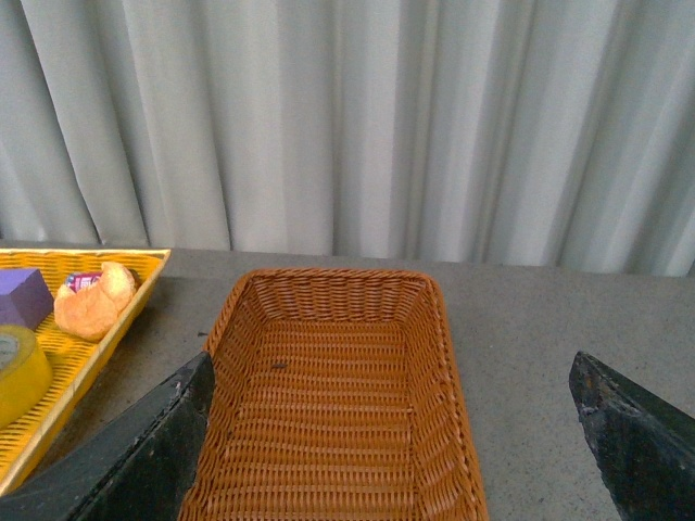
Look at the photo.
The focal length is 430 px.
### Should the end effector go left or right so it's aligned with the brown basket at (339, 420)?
Should be left.

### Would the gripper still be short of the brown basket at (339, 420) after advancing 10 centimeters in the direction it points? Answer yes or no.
yes

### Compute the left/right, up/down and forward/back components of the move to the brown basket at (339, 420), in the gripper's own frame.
Move the gripper 1.7 centimeters left, 26.3 centimeters down and 20.6 centimeters forward.

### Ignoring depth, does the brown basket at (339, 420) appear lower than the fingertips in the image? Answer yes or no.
Yes.

